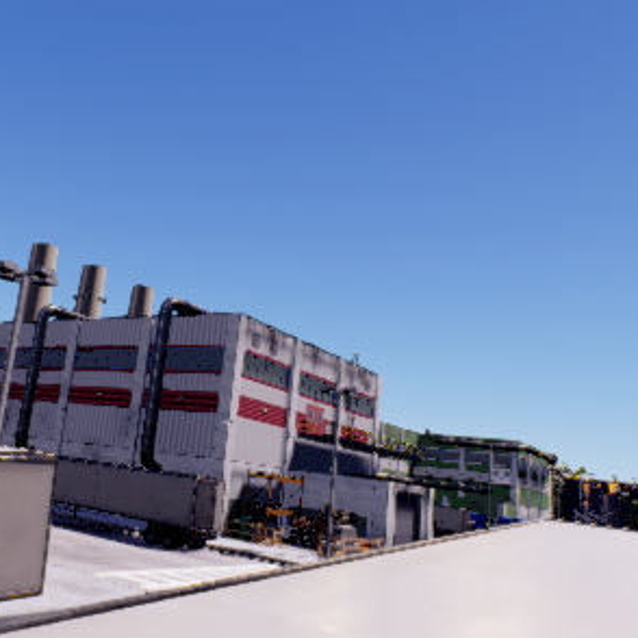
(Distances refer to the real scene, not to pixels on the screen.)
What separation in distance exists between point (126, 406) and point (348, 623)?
5036 cm

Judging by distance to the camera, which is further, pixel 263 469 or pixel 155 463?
pixel 263 469

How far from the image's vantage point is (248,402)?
160ft

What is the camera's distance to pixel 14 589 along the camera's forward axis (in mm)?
12903

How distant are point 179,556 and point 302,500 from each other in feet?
60.1

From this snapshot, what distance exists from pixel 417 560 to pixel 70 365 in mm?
53746

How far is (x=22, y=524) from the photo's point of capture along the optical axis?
13.1m

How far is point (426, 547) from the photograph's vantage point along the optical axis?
18.8 feet

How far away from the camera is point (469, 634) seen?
3.12 metres

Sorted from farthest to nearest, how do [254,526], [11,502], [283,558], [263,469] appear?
[263,469], [254,526], [283,558], [11,502]

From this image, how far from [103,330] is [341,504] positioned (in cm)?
2254

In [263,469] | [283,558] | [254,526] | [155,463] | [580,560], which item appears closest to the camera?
[580,560]

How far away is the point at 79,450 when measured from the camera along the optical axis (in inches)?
2046

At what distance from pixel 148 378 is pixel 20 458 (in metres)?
38.1

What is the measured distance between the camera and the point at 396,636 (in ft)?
9.57

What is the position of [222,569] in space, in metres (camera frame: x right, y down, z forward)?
(-4.68, 11.67, 32.01)

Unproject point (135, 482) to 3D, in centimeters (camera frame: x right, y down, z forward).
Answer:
(-1075, 959, 3890)

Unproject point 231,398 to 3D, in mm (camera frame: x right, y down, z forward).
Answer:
(-6236, 5483, 46634)

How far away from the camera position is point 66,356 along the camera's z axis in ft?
181

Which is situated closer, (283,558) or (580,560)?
(580,560)

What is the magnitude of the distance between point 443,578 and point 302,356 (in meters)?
51.7

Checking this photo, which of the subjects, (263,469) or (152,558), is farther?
(263,469)

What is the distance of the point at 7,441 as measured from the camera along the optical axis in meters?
55.9
